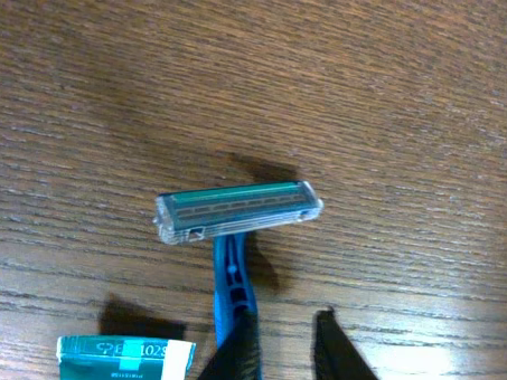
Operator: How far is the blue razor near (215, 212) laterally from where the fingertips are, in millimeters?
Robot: Just about 17 millimeters to the left.
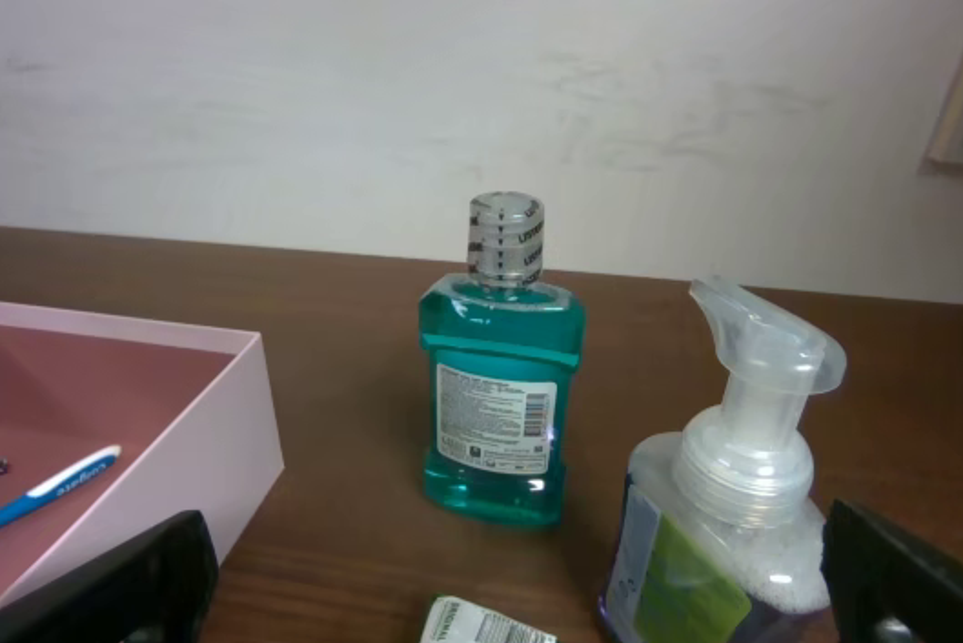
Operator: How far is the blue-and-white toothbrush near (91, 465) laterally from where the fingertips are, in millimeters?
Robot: Just about 232 millimeters to the left.
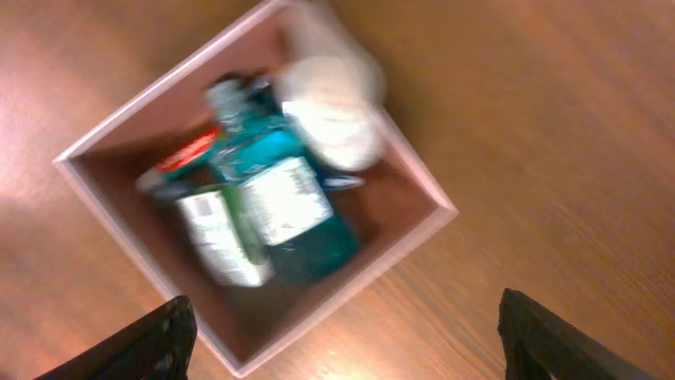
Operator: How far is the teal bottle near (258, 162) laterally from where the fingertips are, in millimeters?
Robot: Just about 64 millimeters to the left.
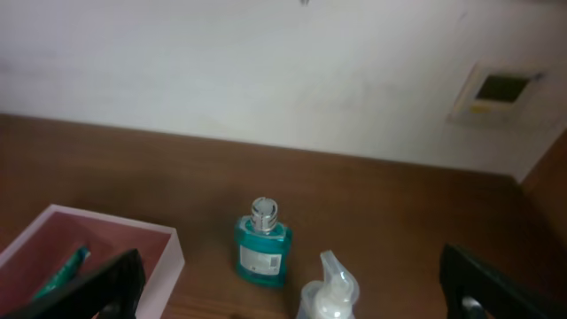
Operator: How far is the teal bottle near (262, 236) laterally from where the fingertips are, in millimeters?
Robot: Just about 24 millimeters to the left.
